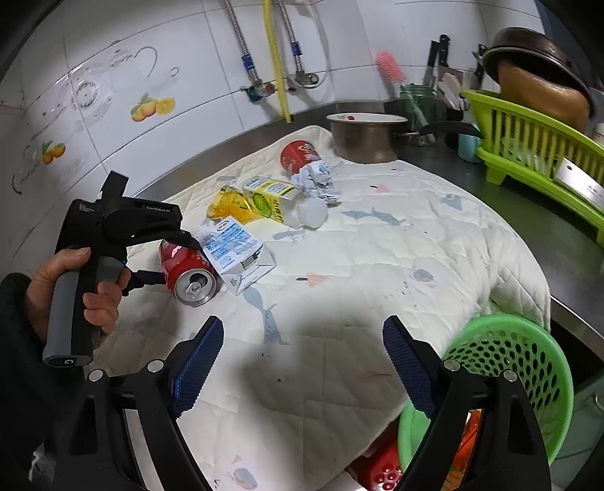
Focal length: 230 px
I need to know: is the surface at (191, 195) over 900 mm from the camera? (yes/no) no
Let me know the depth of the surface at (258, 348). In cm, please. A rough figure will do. 22 cm or so.
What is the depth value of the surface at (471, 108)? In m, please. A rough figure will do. It's roughly 0.28 m from the lens.
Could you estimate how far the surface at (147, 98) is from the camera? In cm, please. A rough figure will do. Close to 32 cm.
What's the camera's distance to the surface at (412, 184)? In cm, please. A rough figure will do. 36 cm or so.
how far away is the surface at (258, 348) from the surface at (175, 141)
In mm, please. It's about 454 mm.
